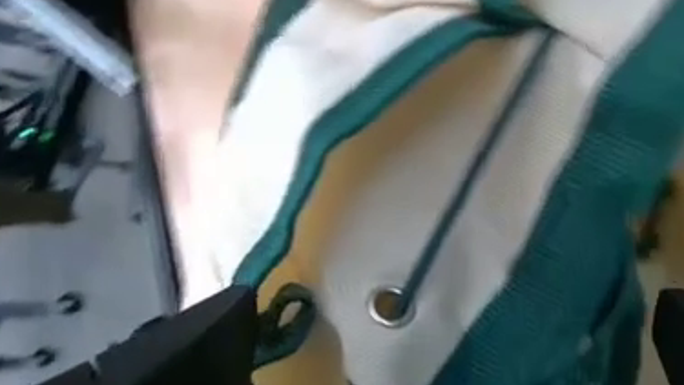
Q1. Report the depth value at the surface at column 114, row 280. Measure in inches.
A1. 112.5 in

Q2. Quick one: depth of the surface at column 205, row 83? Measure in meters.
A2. 0.425 m

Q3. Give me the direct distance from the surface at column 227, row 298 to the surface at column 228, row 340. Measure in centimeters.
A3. 0.8 cm

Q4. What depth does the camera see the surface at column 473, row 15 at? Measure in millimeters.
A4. 118 mm

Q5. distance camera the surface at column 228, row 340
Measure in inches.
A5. 3.8 in

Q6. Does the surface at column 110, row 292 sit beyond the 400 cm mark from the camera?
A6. nope

